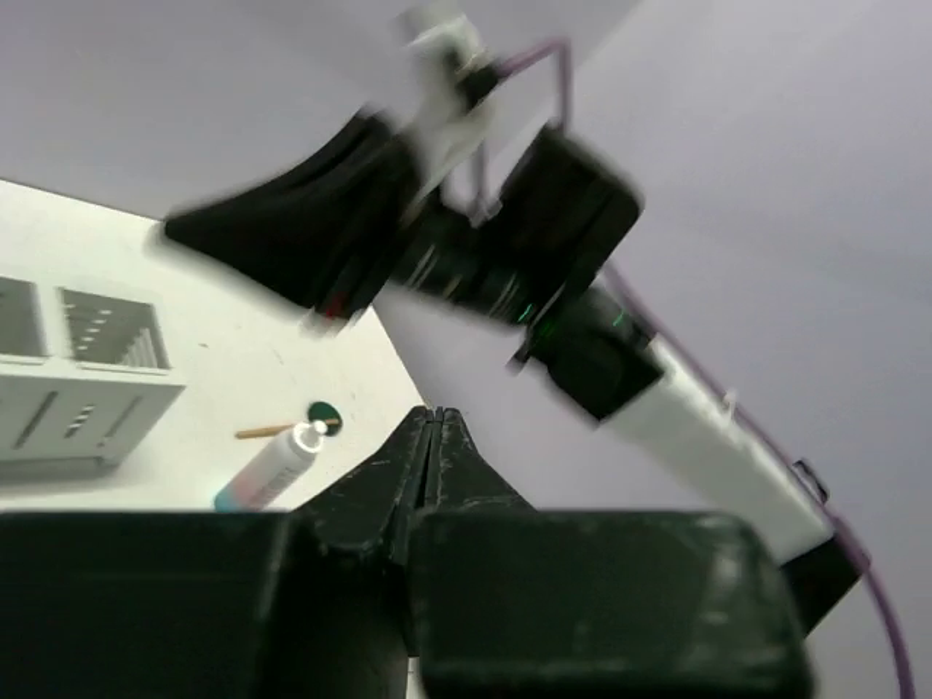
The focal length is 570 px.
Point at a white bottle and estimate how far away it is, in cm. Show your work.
Position in the image: (293, 450)
Endpoints: (258, 455), (287, 485)
Apparent span = sqrt((287 - 258)**2 + (485 - 455)**2) = 42 px
Physical span ~ 4.0 cm
Distance = focal length * physical span / apparent span = 570 * 4.0 / 42 = 54.3 cm
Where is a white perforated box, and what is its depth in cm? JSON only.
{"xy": [89, 379], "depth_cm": 42.1}
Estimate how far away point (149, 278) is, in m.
0.711
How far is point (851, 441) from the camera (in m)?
0.691
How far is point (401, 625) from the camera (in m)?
0.067
